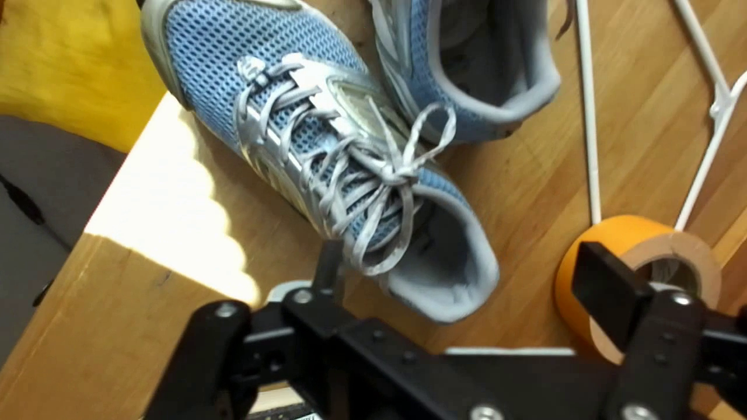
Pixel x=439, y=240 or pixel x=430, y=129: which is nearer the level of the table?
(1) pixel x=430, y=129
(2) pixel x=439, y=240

2

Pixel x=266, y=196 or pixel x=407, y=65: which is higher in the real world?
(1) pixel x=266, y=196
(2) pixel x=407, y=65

2

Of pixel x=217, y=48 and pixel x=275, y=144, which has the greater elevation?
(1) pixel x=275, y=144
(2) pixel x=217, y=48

1

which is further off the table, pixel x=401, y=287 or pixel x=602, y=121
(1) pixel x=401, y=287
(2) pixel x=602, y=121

1

